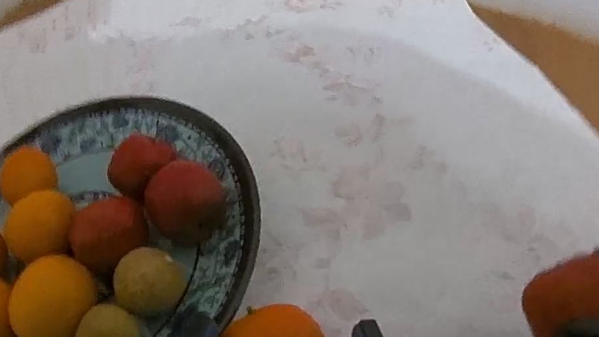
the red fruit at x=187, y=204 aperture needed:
30 millimetres.
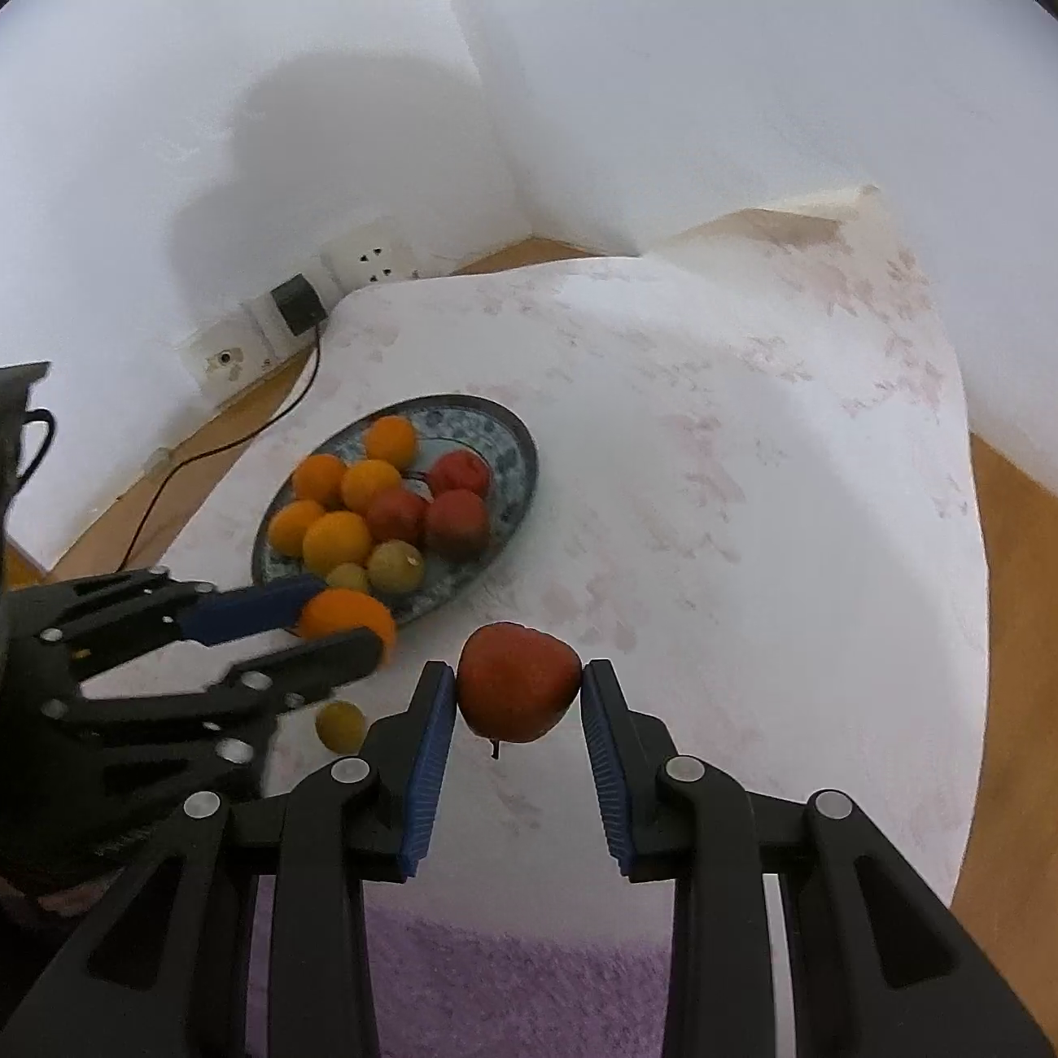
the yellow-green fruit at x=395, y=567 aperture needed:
27 millimetres.
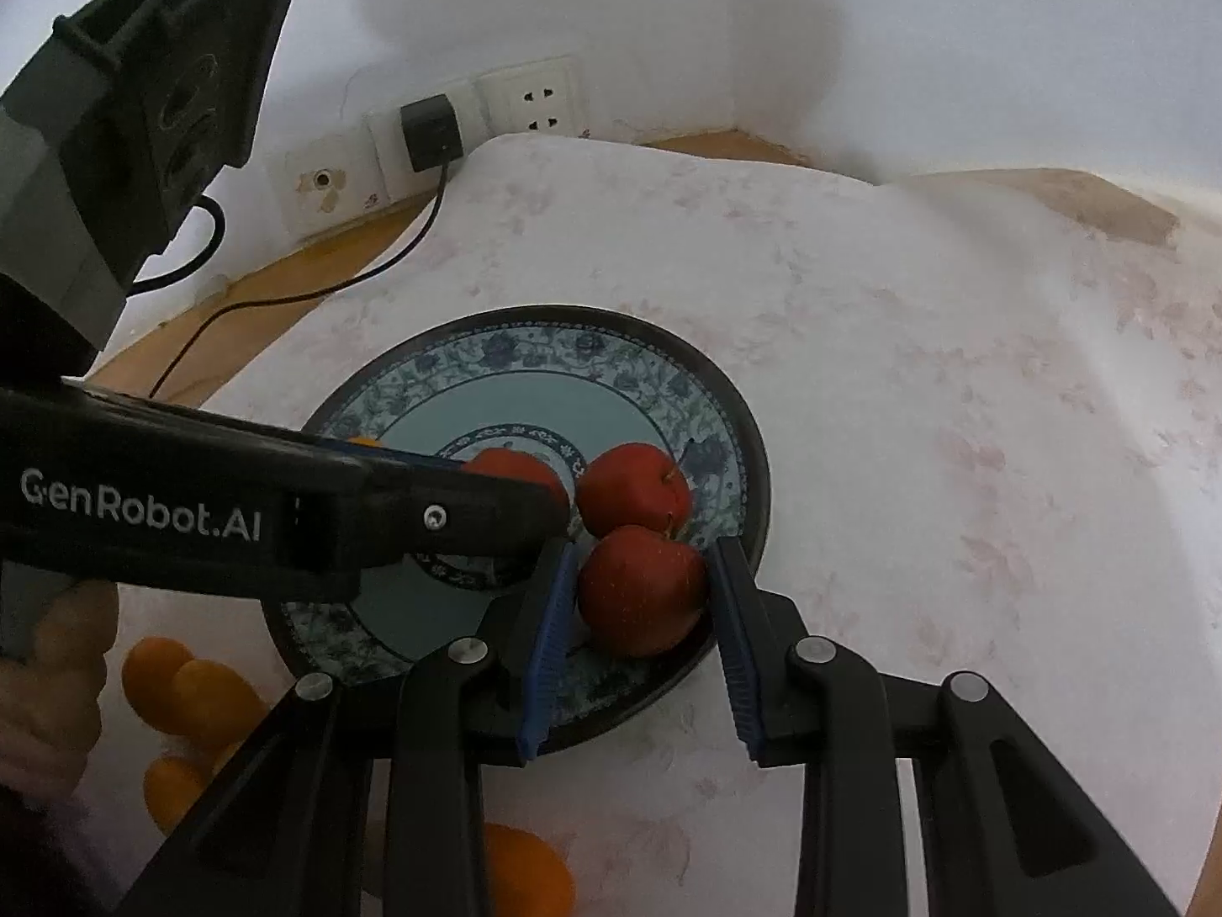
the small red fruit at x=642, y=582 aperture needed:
29 millimetres.
